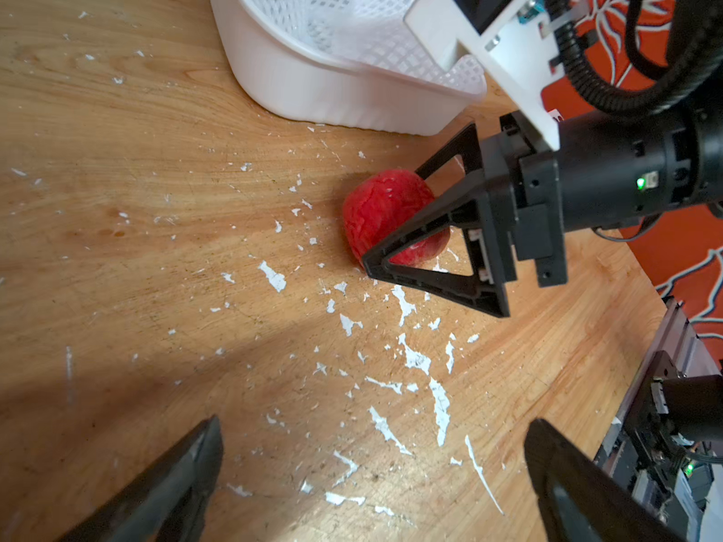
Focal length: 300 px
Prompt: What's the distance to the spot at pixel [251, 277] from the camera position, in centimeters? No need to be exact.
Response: About 18 cm from the camera.

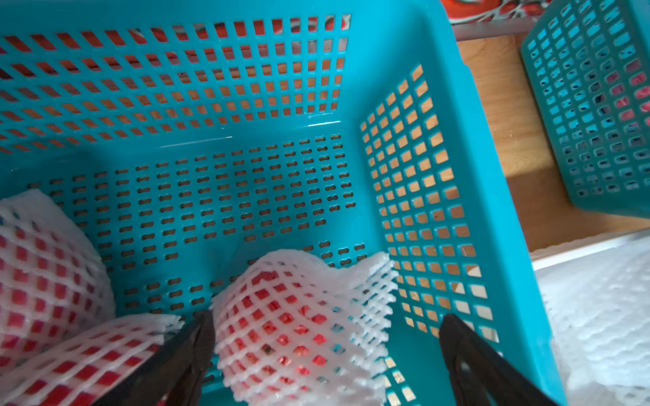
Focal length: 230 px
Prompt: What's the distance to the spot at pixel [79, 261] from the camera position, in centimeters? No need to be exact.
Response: About 14 cm from the camera.

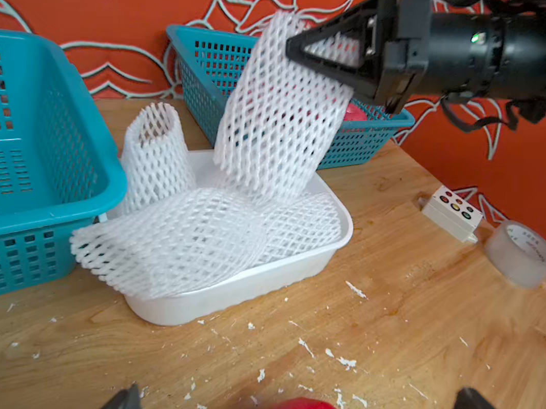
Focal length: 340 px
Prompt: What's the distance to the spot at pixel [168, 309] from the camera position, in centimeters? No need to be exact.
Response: About 28 cm from the camera.

